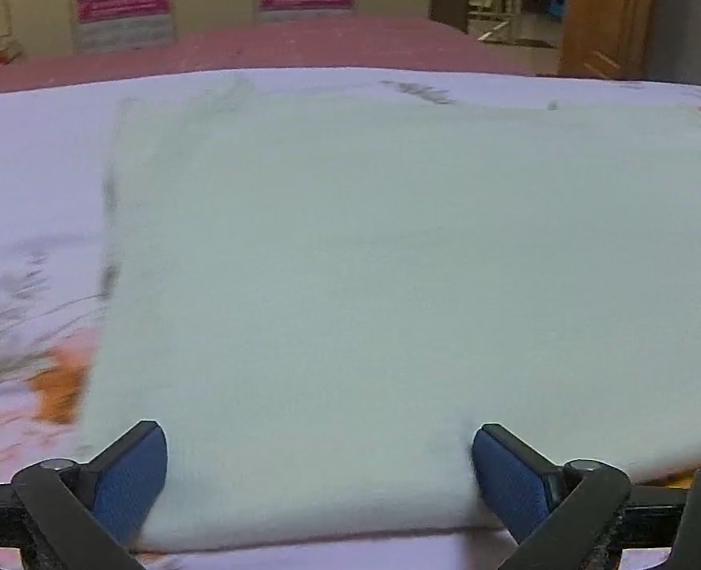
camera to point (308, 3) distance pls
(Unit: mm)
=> About 2317 mm.
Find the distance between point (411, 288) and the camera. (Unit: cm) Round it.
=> About 18 cm.
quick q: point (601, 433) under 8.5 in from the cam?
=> Yep.
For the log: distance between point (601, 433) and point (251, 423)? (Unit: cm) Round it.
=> About 9 cm.
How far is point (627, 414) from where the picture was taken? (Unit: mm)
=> About 145 mm.
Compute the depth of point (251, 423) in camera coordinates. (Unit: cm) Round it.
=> About 14 cm.
